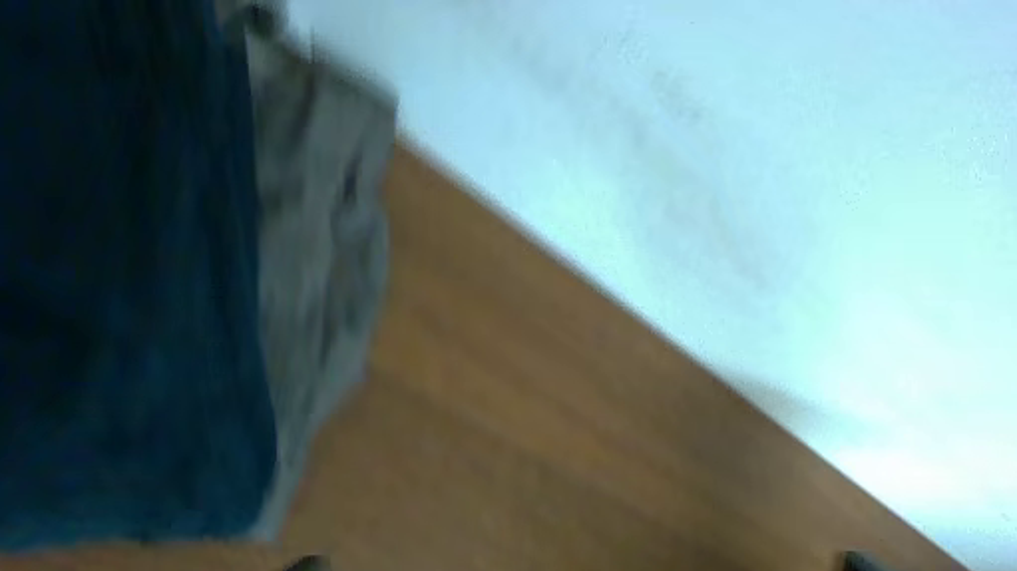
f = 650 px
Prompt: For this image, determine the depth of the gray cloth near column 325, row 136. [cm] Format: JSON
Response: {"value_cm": 35.1}

